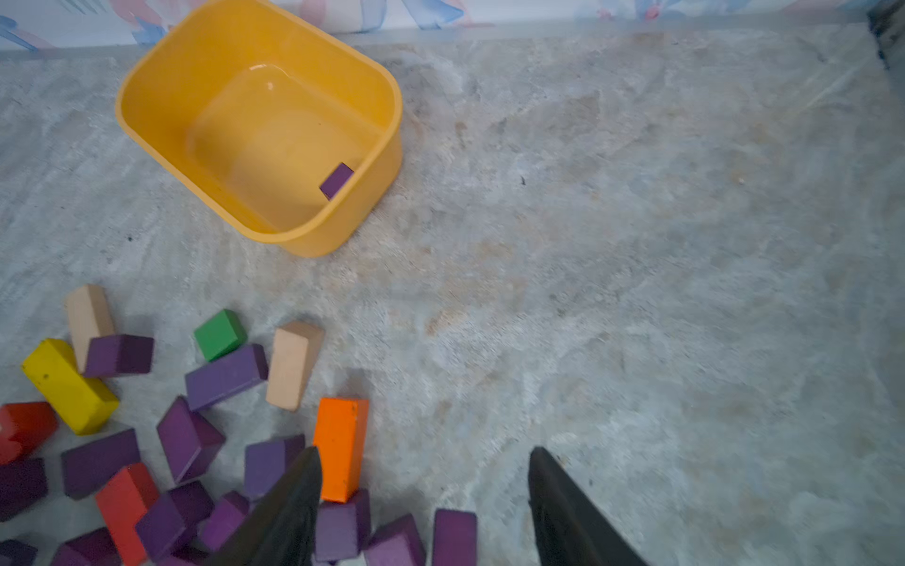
Input: The purple bar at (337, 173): which way does the red block at (130, 494) have to move to get there, right or left?
Output: right
Input: Is it left or right that the small purple brick at (237, 372) needs to move in order to be horizontally centred in the image?
Output: right
Input: In the image, to move the red block at (130, 494) to the purple bar, is the direction down or up?
Output: up
Input: Would the small purple brick at (237, 372) be too wide for fingers opened to 6 cm?
Output: no
Input: vertically in the picture, does the small purple brick at (237, 372) go down or up to reach the red block at (130, 494)?
Output: down
